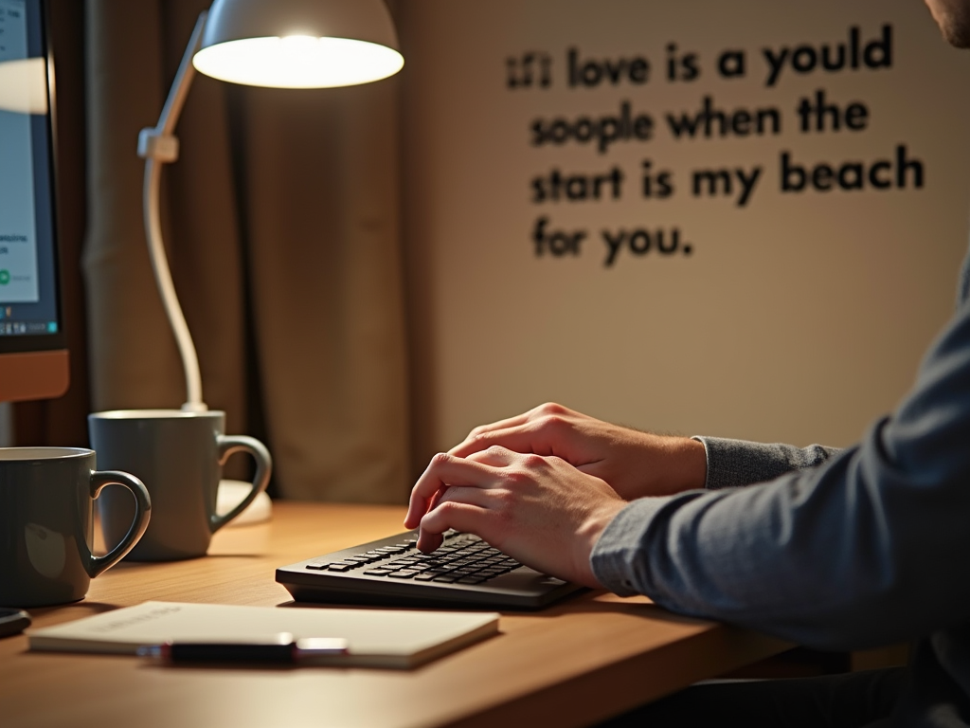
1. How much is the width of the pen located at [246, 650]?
Approx. 0.9 centimeters.
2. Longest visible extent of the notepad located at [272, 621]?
Approx. 25.3 centimeters.
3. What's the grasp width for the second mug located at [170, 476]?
Approx. 11.8 centimeters.
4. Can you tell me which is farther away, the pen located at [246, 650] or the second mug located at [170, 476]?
The second mug.
